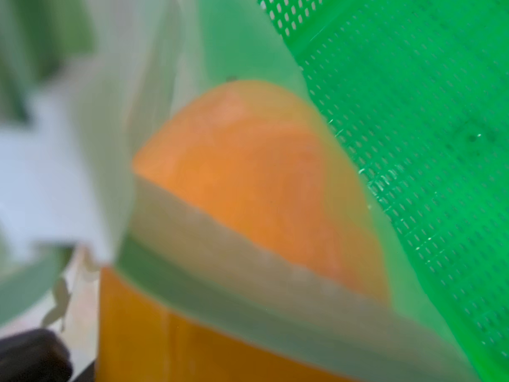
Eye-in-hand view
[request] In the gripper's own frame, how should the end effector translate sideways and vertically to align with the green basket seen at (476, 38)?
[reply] right 165mm, up 83mm
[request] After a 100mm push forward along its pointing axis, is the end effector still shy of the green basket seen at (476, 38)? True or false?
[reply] true
